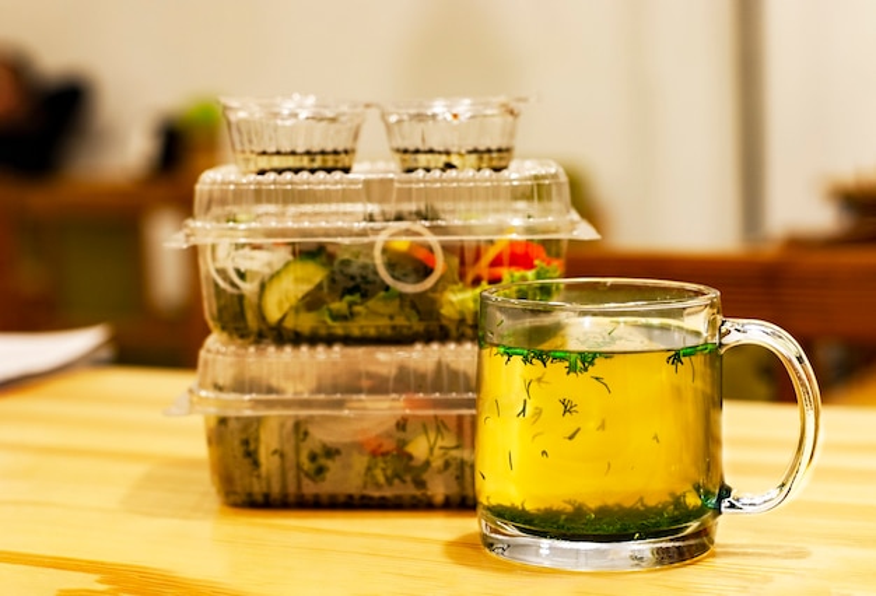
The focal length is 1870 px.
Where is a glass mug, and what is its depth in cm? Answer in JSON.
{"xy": [615, 421], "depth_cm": 62.9}
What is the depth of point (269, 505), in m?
0.728
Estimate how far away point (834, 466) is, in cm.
77.4
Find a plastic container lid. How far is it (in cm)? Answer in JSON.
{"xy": [385, 206], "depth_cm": 71.8}
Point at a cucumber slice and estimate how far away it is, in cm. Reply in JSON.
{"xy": [288, 287], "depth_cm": 71.5}
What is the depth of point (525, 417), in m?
0.637
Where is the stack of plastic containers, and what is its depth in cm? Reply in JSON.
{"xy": [360, 295], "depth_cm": 71.3}
